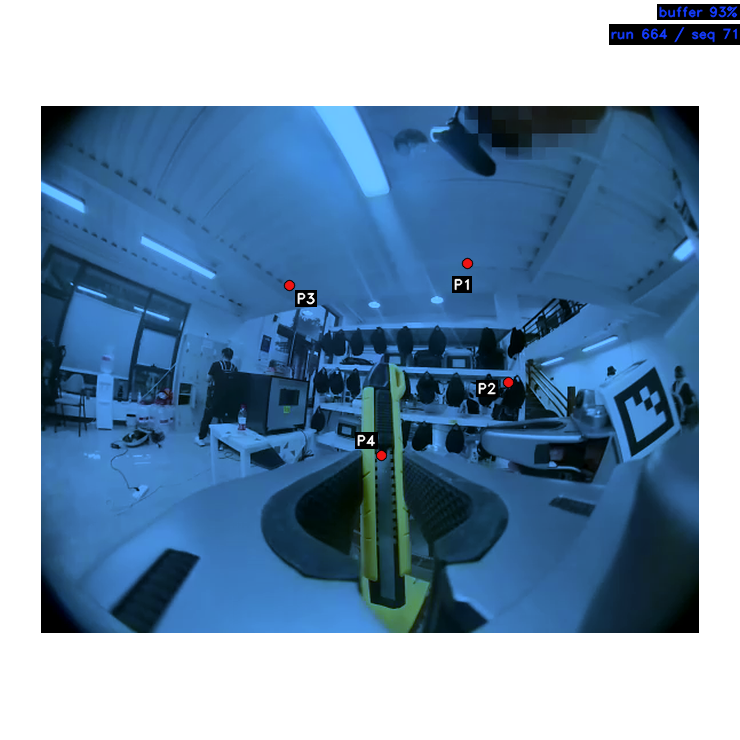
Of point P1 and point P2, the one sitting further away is point P1.
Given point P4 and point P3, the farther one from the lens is point P3.
